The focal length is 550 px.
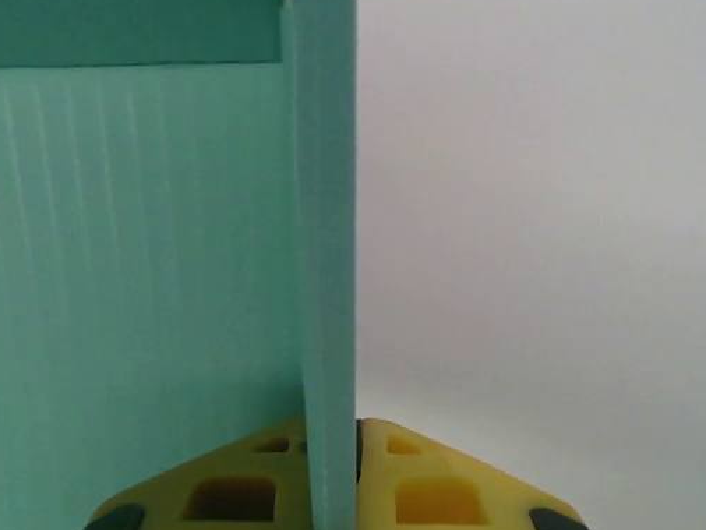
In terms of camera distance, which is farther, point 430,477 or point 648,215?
point 648,215

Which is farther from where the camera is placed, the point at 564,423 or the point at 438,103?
the point at 438,103

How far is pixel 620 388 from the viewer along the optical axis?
241mm

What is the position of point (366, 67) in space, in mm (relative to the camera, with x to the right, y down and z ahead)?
(8, -114, 312)

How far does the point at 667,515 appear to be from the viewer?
22.1cm

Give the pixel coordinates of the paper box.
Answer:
(103, 264)

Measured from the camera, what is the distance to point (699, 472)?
227mm

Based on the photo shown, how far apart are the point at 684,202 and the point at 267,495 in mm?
275

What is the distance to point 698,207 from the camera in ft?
0.892

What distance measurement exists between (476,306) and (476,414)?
49 mm

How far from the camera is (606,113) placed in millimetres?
295

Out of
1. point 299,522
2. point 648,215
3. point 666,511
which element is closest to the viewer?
point 299,522

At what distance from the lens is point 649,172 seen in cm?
28.0

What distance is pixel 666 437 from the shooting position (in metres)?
0.232

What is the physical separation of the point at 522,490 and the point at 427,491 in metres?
0.012

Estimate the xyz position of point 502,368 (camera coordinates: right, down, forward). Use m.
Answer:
(0.067, 0.046, 0.245)

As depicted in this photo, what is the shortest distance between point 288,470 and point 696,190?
280mm

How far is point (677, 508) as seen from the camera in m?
0.222
